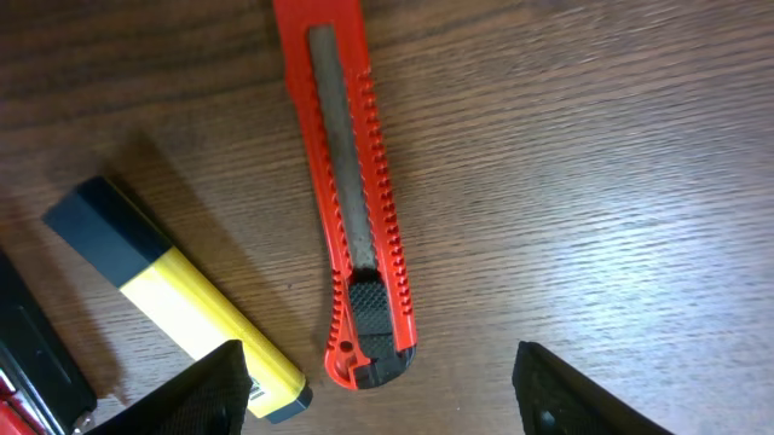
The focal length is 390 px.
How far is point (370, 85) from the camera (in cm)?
11.6
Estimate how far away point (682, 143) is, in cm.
12.4
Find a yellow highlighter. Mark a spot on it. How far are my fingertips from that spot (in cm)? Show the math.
Where the fingertips would meet: pixel (382, 360), depth ≈ 9.5 cm
Yellow highlighter: pixel (98, 221), depth ≈ 12.7 cm
Ahead = object depth − fingertip depth = 12.7 − 9.5 = 3.2 cm
Right of the fingertips ≈ -9.3 cm
Down from the fingertips ≈ -3.3 cm
Straight-line distance = √(ahead² + right² + down²) = √(3.2² + (-9.3)² + (-3.3)²) = 10.4 cm
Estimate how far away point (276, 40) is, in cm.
12.0
